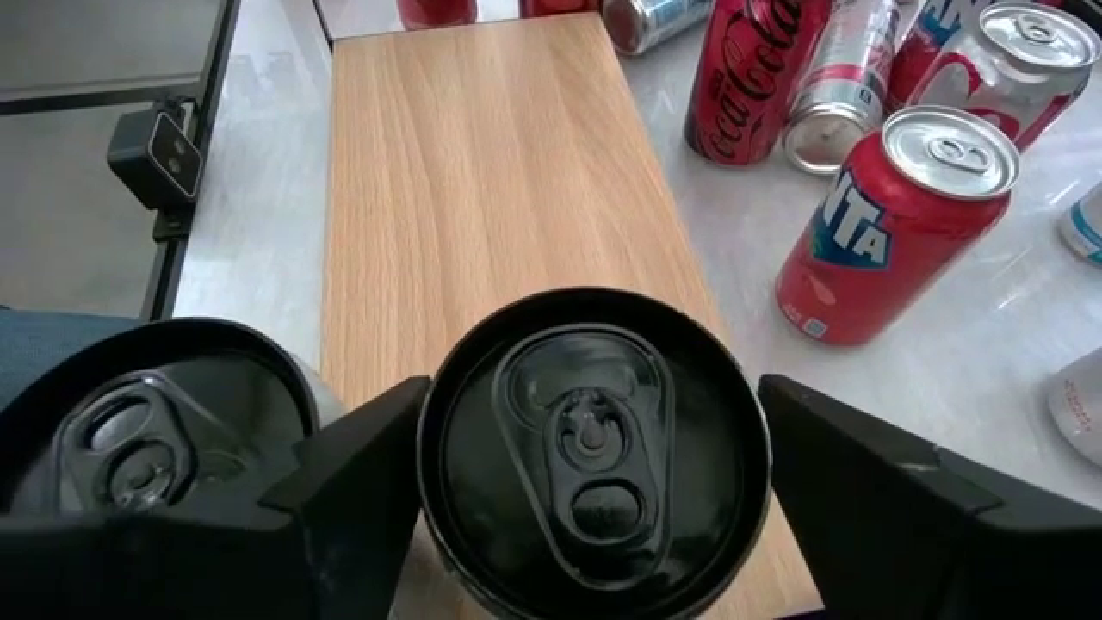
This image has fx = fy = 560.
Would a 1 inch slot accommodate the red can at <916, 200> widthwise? No.
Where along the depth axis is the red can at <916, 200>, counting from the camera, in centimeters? 22.5
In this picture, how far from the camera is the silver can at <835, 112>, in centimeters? 34.7
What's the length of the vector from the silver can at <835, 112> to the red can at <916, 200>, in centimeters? 14.7
